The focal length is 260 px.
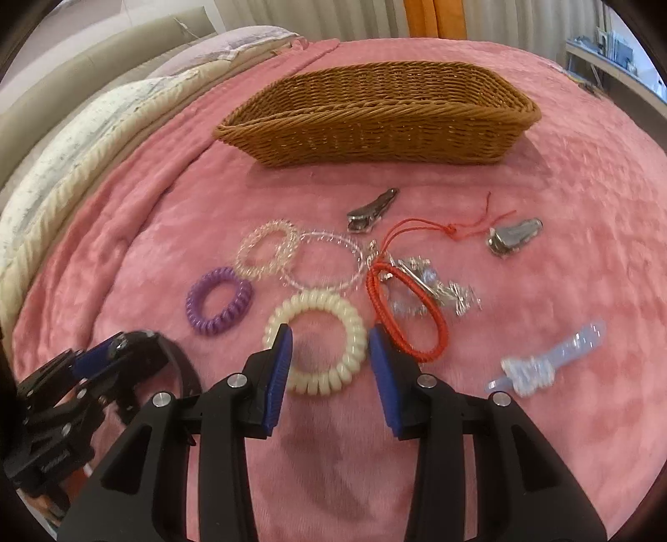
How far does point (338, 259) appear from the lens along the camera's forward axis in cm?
15.5

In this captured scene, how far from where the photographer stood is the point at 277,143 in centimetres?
19.9

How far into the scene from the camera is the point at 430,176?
18.2cm

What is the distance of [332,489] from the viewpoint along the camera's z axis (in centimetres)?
8.4

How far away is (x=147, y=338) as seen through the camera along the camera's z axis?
0.386 feet

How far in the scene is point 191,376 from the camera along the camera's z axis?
0.121m

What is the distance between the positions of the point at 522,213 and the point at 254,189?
0.224 metres

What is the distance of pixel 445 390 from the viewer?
0.068m

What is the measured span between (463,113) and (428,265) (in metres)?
0.106

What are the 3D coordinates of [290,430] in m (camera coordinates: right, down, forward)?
(-0.020, 0.076, 0.104)

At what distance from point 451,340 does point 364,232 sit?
0.086m

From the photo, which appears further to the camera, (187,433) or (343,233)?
(343,233)

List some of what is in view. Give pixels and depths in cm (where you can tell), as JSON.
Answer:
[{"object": "cream coil band", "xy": [317, 342]}, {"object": "wicker basket", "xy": [375, 113], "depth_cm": 14.7}]

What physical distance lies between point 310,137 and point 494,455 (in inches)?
8.67

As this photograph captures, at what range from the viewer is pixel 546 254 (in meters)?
0.120

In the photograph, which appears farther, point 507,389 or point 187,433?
point 507,389

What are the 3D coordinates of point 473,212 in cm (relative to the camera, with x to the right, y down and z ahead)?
(9.5, -4.0, 15.2)

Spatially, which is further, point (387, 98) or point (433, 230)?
point (387, 98)
